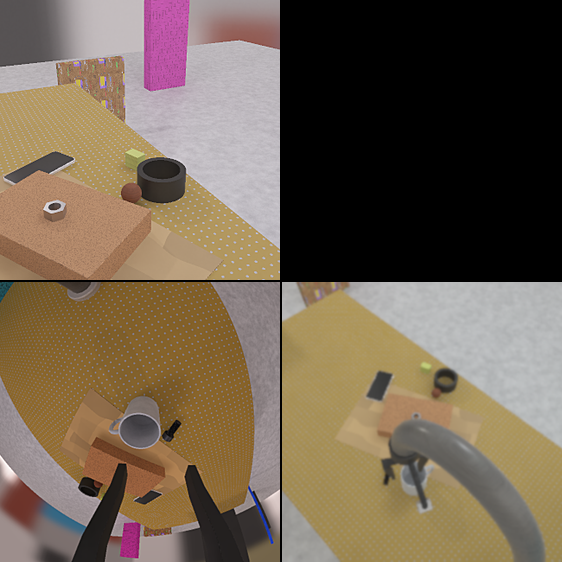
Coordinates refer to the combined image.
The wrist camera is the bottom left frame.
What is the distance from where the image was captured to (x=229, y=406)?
1.019 feet

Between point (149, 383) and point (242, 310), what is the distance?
1295 mm

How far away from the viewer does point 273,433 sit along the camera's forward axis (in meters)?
1.128

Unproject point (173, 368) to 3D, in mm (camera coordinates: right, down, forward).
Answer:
(79, -128, 284)

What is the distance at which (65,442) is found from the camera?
0.428m

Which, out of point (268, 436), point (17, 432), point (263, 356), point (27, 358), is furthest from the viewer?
point (17, 432)

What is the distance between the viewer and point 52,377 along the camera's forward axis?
1.042ft

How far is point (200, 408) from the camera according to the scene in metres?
0.325

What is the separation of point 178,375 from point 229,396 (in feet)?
0.534

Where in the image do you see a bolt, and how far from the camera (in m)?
(169, 433), 0.346 m

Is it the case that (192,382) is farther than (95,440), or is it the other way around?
(95,440)

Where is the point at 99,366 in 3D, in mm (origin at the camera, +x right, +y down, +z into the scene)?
(-104, -139, 297)

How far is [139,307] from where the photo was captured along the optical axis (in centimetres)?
21.9

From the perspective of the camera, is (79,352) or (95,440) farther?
(95,440)

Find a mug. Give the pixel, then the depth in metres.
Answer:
[139,425], 0.354 metres

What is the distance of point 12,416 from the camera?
139.6cm

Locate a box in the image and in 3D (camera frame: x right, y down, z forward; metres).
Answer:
[107, 463], at (-0.104, 0.132, 0.389)

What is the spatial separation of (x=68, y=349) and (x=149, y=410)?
276mm

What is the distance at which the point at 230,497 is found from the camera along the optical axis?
562 mm

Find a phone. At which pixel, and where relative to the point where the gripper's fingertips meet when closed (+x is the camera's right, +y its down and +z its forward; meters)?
(148,497), offset (0.016, 0.302, 0.408)

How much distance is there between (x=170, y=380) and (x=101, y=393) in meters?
0.182
